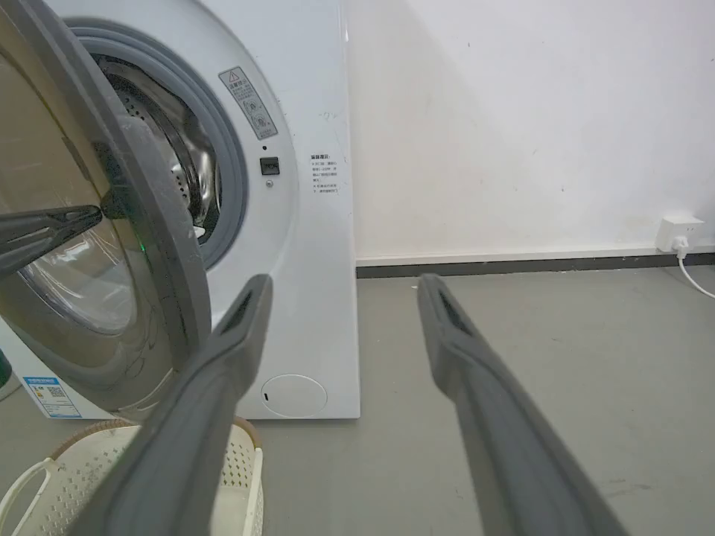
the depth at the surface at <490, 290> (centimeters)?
Roughly 103.2 cm.
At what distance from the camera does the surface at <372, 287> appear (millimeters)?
Roughly 1069 mm.
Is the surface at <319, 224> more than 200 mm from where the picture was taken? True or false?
True.
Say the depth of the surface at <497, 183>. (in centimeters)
Roughly 96.8 cm.
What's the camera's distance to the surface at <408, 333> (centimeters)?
Roughly 89.6 cm.
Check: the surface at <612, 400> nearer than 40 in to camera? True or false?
True.
